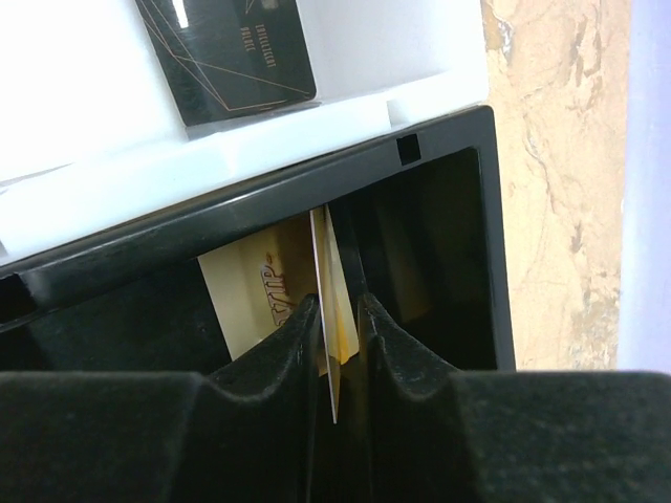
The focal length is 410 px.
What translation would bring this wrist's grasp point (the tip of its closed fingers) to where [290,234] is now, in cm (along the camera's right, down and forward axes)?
(-2.1, -2.5, 2.5)

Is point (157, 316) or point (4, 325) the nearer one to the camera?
point (4, 325)

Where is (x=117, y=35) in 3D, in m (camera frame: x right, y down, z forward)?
(-0.071, -0.070, 0.129)

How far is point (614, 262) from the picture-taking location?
349mm

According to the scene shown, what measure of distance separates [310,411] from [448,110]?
0.298 ft

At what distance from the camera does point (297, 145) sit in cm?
8.9

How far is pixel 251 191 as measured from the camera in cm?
8.4

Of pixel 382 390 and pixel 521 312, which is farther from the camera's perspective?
pixel 521 312

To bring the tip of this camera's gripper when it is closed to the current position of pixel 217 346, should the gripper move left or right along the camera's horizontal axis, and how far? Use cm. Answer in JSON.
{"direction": "left", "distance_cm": 5.0}

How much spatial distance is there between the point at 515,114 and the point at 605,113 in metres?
0.10

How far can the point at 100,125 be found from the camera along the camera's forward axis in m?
0.13

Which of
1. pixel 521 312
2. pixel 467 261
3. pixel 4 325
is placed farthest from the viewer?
pixel 521 312

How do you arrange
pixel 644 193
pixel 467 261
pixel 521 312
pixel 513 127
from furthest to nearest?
pixel 644 193 → pixel 521 312 → pixel 513 127 → pixel 467 261

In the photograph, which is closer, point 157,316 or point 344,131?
point 344,131

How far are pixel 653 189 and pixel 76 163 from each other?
1.372 ft

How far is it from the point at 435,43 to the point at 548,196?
7.79 inches

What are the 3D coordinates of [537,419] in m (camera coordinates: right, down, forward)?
(0.015, 0.013, 0.032)

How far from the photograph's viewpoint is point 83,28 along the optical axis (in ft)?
0.41

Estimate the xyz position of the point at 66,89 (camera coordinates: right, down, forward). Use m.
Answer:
(-0.085, -0.052, 0.125)

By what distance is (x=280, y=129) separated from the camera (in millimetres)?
86

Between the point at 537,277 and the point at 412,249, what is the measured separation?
0.17 m

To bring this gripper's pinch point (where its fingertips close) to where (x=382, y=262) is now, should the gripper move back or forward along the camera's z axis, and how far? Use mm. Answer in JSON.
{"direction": "forward", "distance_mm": 38}

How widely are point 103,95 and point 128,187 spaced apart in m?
0.08

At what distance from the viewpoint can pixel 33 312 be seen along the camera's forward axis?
0.07 m

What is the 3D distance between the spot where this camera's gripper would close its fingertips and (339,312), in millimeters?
47

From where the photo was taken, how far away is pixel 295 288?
18.2 centimetres

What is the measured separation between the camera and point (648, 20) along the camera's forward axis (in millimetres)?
303
